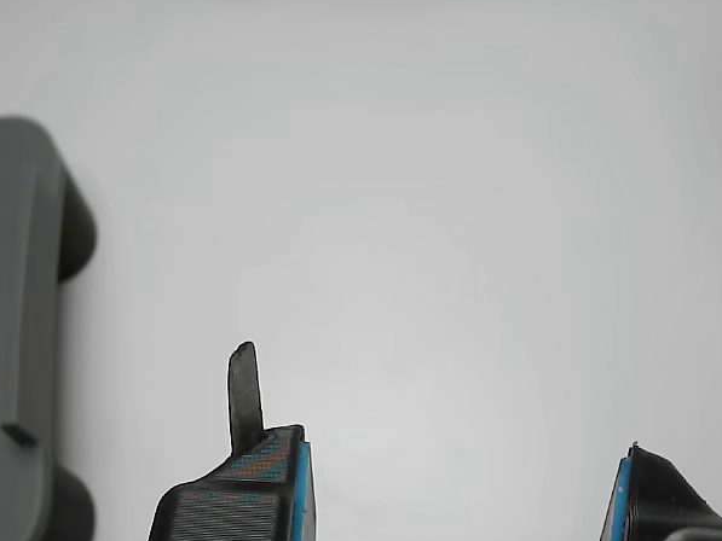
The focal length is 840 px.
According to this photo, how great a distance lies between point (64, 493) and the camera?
0.25m

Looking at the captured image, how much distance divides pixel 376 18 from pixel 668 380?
0.21m

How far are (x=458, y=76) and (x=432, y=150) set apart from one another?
4.3 cm

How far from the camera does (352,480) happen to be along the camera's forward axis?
0.28 m

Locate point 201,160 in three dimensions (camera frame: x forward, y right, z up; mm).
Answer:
(341, -67, 46)

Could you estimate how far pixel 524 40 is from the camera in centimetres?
36.7

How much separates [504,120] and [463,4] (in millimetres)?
73

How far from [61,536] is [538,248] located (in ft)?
0.68

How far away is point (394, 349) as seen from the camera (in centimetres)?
30.0

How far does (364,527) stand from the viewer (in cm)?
27.1

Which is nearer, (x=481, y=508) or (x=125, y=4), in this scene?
(x=481, y=508)

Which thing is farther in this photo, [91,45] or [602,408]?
[91,45]

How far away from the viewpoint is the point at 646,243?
0.32m

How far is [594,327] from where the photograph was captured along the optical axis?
301mm

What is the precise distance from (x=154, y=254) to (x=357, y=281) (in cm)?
8.1

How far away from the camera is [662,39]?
368 mm

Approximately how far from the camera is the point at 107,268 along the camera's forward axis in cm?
31.9

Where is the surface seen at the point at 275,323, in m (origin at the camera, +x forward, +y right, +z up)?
(0.306, -0.032, -0.019)

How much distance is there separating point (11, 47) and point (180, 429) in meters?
0.23

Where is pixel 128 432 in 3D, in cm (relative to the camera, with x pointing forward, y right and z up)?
(28.7, -8.5, -5.9)
